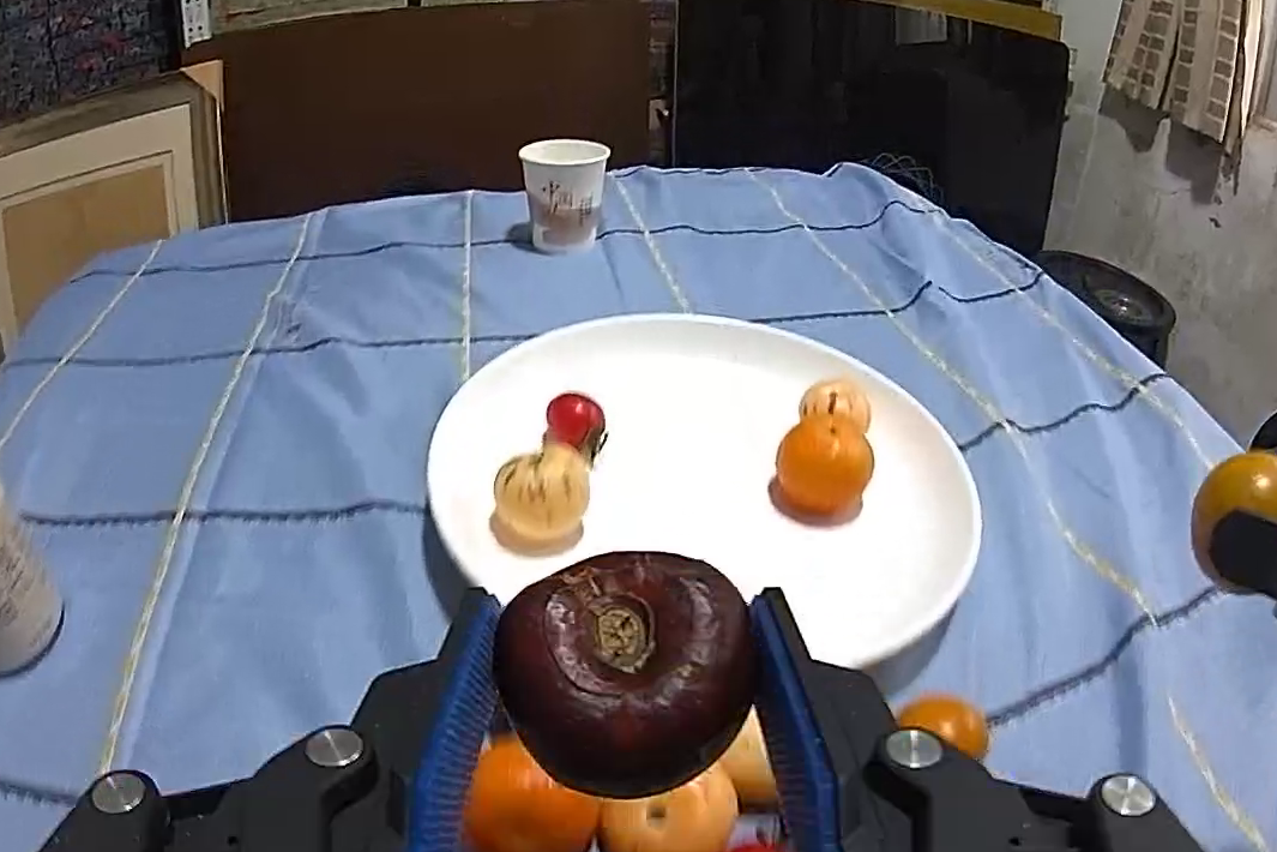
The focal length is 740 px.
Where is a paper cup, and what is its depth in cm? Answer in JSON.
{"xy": [561, 169], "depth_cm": 54.7}
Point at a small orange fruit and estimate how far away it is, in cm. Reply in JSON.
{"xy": [955, 717], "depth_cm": 22.6}
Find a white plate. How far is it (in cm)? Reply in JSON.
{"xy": [702, 397], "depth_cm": 41.5}
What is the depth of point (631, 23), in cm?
125.8
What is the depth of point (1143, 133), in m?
1.291
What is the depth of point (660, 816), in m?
0.204
